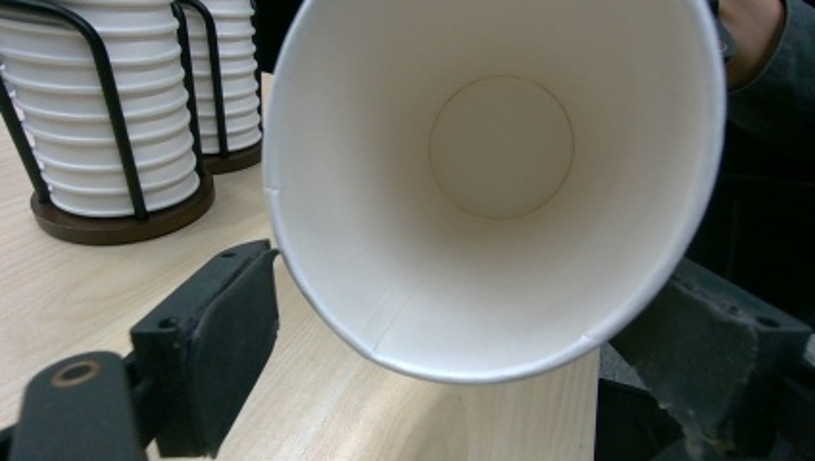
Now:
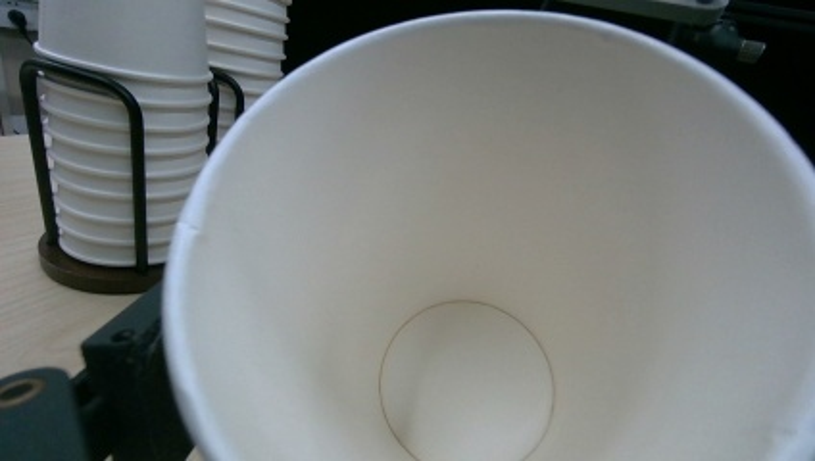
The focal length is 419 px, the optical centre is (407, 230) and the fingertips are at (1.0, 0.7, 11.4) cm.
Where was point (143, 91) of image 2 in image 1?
[100, 18]
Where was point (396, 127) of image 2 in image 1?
out of view
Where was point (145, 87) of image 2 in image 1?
[101, 13]
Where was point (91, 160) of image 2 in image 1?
[62, 104]
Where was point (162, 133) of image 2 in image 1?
[132, 66]
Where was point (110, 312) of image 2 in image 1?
[120, 262]
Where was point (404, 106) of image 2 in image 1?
out of view
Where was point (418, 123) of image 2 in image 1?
out of view
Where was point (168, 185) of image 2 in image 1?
[151, 124]
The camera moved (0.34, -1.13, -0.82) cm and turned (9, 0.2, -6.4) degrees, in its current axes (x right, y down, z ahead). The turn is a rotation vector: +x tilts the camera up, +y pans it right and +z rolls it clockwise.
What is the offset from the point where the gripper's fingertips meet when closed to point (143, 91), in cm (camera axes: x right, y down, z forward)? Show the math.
Match in image 1: (100, 18)
Lens distortion: small
Without the rotation = (100, 18) rotated by (-9, -0.2, 6.4) degrees = (139, 65)
Disparity in y = 65 - 91 = -26 px
Pixels from centre = 65 - 230 = -165 px
Depth = (focal length × move down - pixels from centre × move ahead) / disparity = (419 × (-1.13) - (-165) × (-0.82)) / (-26) = (-473.47 - 135.3) / (-26) = -608.77 / (-26) = 23.4 cm
Right of the camera ≈ -14.9 cm
Down from the camera ≈ -7.9 cm
Offset = (right, down, depth) - fingertips = (-14.9, -7.9, 23.4) - (1.0, 0.7, 11.4) = (-15.9, -8.6, 12.0) cm
Would closing now pinch that exact spot? no
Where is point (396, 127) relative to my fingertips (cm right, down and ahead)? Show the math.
Match in image 1: out of view, so can't triangulate
Depth ≈ 8.3 cm
Right of the camera = (x - centre x) × depth / focal length = (396 - 407) × 8.3 / 419 = -0.2 cm
Down from the camera = (y - centre y) × depth / focal length = (127 - 230) × 8.3 / 419 = -2.0 cm
Offset = (right, down, depth) - fingertips = (-0.2, -2.0, 8.3) - (1.0, 0.7, 11.4) = (-1.2, -2.7, -3.1) cm
Would closing now pinch that exact spot? no
